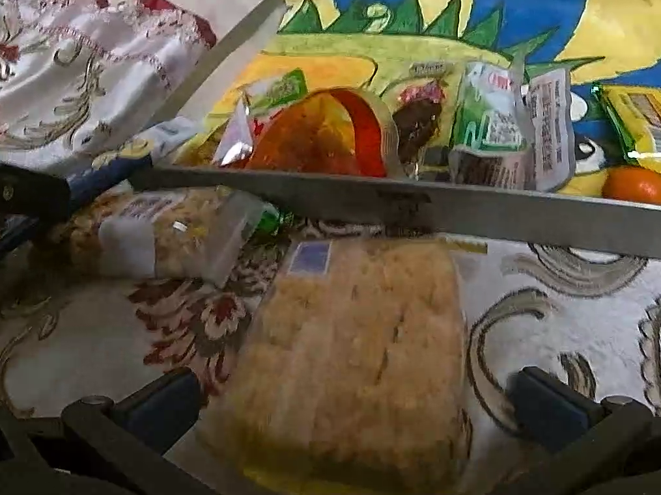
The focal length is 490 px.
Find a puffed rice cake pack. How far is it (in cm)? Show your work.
Position in the image: (359, 360)
Edge pixels: (230, 371), (464, 371)
Apparent size = 464 − 230 = 234 px
Actual size ≈ 7.4 cm
Distance from the camera = focal length × actual size / apparent size = 490 × 7.4 / 234 = 15.5 cm
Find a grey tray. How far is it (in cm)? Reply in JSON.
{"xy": [548, 223], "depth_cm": 19.2}
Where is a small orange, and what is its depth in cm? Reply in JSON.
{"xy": [637, 185], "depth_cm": 17.7}
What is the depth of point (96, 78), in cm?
33.4
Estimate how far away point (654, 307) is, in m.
0.165
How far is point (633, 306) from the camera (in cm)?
16.9
